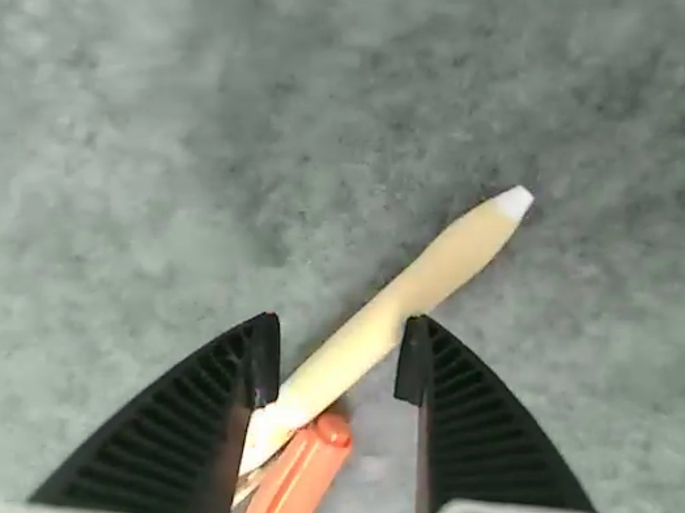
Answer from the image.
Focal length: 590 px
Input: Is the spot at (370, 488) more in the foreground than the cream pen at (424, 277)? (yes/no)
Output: no
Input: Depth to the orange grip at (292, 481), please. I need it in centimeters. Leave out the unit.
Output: 14.8
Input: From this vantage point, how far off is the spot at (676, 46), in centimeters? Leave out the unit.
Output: 11.3
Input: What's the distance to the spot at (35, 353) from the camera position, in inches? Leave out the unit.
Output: 6.3
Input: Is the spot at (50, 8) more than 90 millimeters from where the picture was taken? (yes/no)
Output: yes
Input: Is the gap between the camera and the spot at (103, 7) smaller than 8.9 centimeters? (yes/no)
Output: no
